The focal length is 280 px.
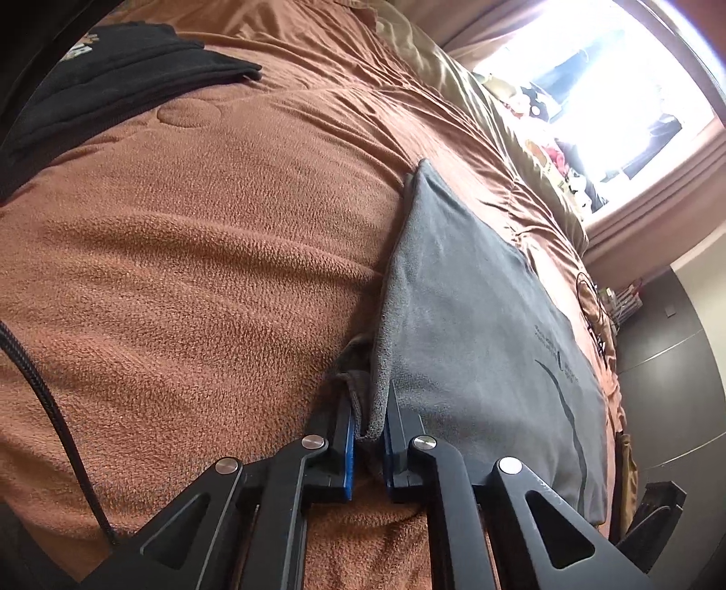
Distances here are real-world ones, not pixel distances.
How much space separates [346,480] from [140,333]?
8.9 centimetres

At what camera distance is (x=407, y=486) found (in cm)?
6.4

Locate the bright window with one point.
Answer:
(604, 86)

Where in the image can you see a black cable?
[50, 409]

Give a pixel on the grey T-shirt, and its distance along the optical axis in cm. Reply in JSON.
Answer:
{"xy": [472, 327], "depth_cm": 19.2}

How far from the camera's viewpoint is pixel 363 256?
0.571ft

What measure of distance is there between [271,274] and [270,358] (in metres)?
0.042

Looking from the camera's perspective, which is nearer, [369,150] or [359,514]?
[359,514]

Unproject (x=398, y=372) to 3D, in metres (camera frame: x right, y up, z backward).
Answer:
(0.017, -0.029, -0.133)

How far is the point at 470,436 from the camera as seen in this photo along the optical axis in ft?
0.461

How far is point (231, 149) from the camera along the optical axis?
5.85 inches

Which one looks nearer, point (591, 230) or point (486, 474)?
point (486, 474)

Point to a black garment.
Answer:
(114, 86)

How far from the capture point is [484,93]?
0.767 meters

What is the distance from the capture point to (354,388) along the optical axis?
0.342ft

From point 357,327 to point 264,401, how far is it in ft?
0.207

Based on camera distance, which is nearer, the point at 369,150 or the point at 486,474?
the point at 486,474

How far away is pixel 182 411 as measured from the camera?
0.256 feet

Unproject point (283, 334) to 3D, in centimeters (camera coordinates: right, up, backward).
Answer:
(-3.4, -0.9, -11.5)

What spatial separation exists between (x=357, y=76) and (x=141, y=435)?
629mm

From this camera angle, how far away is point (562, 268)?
63.1 cm
